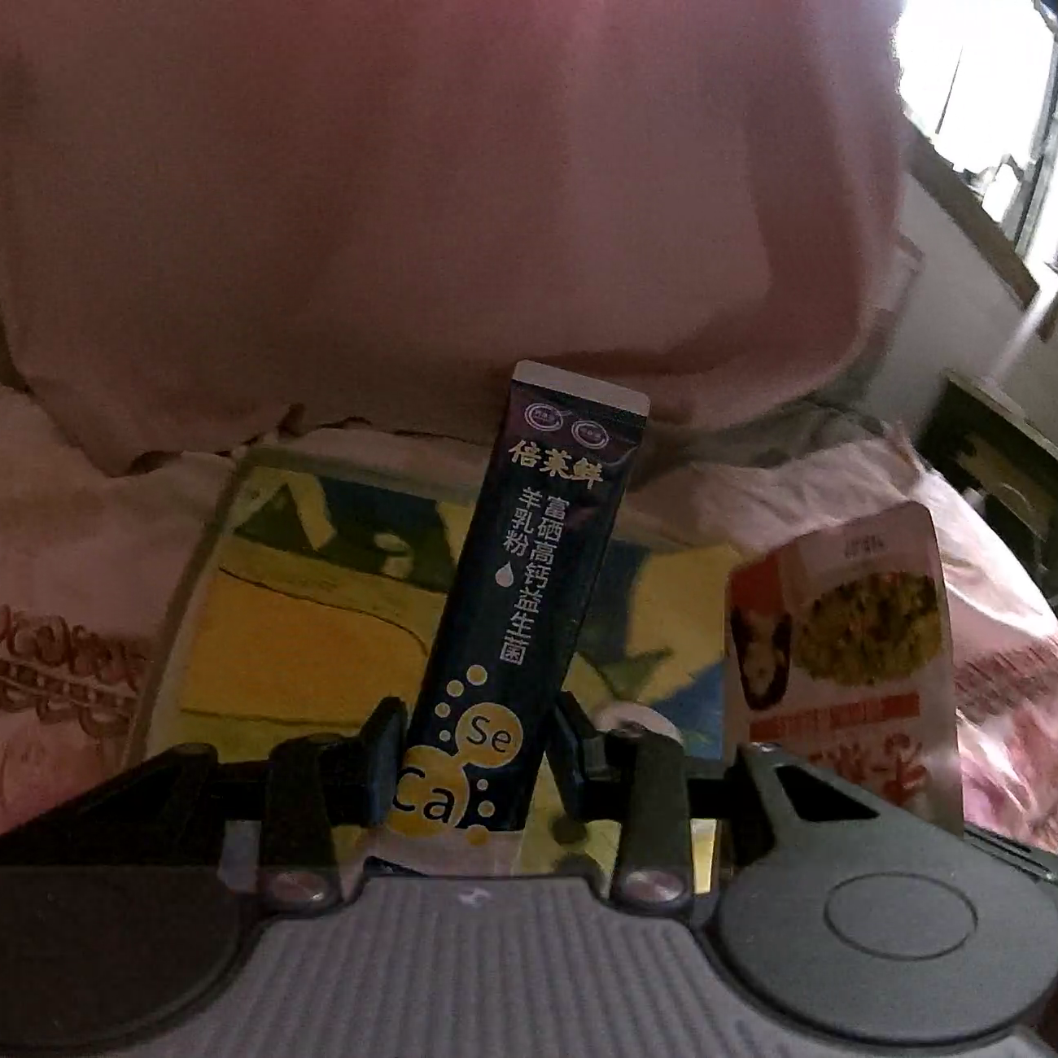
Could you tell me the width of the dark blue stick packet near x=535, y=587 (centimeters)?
Looks like 3.5 centimeters.

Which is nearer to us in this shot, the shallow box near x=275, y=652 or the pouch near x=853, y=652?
The closer one is the pouch.

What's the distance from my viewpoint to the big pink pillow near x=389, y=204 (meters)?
The big pink pillow near x=389, y=204 sits about 0.410 meters away.

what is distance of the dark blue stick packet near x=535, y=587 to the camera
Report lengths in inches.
Looks like 6.0 inches.

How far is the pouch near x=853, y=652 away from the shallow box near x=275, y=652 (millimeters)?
About 243 millimeters, straight-line.

